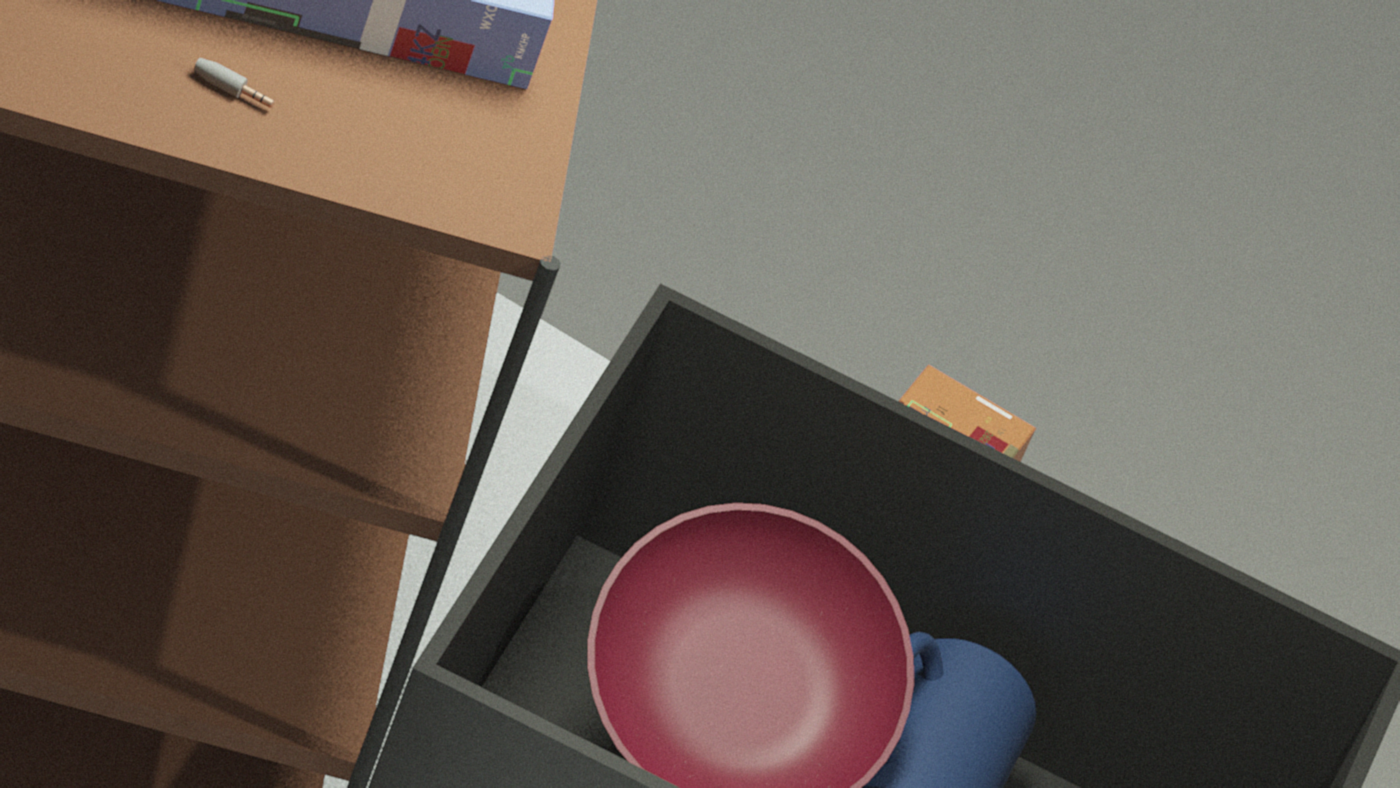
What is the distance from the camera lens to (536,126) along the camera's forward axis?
2.357 meters

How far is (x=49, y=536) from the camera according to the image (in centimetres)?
255.2

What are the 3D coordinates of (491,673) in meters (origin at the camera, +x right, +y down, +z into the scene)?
(-0.100, 0.134, 2.798)

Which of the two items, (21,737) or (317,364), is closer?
(317,364)

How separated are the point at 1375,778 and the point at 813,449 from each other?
1.533m

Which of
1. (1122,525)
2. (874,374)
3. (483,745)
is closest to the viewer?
(483,745)

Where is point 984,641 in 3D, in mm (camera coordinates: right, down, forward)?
(138, 120, 2823)

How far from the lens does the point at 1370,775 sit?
4238 mm

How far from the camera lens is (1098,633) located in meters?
2.793

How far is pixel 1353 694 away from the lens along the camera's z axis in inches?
108.53

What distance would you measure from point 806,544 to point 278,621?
0.298 metres

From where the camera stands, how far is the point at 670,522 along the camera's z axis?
2.716 m

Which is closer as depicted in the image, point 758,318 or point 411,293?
point 411,293

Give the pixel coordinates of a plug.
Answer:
(229, 81)

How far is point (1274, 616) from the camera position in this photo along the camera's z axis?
274.6 centimetres

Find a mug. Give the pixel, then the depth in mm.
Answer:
(959, 719), 2763 mm

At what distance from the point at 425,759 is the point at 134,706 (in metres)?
0.151

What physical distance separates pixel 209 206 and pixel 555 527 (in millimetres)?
334

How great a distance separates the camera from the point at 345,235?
8.235 ft
